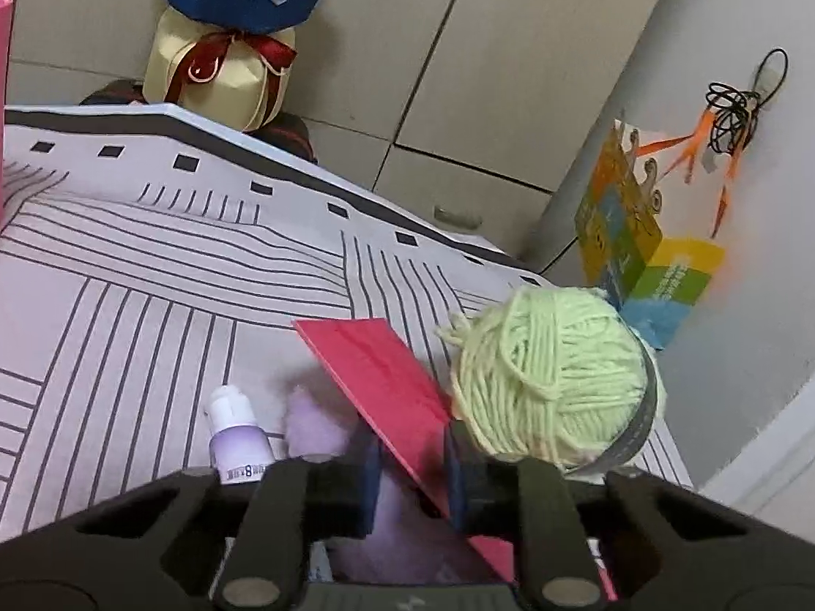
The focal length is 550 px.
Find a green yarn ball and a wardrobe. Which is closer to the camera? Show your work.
Green yarn ball: at (549, 378), depth ≈ 18.4 cm
Wardrobe: at (452, 84), depth ≈ 87.2 cm
Compare the depths: 18.4 < 87.2
Answer: green yarn ball
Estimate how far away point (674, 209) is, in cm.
57.9
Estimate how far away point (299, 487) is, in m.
0.09
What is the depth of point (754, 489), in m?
0.57
